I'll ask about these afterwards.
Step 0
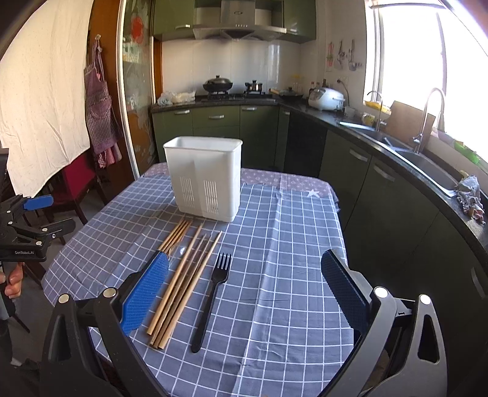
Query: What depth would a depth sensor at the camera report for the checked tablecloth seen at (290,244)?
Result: around 337mm
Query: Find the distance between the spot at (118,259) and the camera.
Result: around 290mm
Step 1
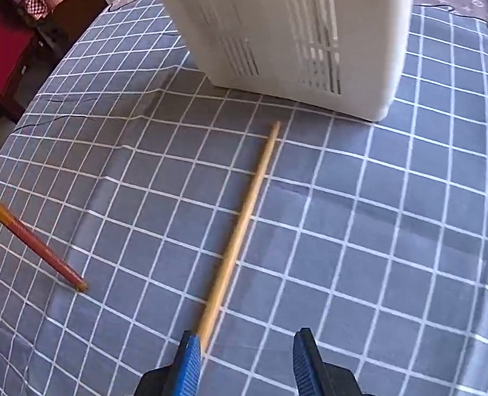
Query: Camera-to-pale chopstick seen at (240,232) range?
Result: around 190mm
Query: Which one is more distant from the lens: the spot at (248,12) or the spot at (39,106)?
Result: the spot at (39,106)
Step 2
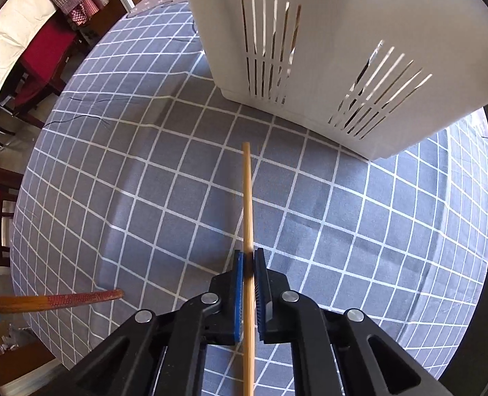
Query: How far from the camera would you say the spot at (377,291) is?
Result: around 121mm
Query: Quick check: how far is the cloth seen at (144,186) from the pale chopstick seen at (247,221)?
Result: around 80mm
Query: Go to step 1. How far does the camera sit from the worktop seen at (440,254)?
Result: around 161mm
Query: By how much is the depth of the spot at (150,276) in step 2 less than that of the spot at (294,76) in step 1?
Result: 65mm
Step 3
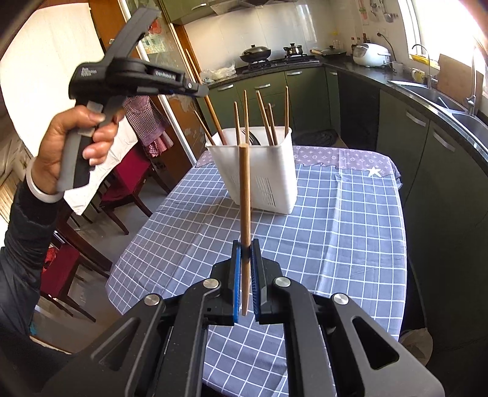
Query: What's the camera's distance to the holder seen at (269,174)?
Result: around 294mm
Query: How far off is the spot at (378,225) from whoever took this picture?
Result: around 276mm
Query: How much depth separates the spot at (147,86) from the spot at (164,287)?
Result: around 168mm
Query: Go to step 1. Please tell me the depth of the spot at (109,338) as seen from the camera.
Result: around 187mm
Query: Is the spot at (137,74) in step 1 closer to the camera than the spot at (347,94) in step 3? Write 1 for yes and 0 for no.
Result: 1
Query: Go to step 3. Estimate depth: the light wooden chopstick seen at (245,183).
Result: around 102mm
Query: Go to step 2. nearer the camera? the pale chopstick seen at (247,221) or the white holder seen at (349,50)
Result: the white holder
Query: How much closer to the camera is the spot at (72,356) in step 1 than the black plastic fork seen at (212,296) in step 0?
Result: 61mm
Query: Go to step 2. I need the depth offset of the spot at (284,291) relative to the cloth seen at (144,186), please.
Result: around -62mm
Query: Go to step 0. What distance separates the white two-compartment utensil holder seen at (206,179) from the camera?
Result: around 331mm
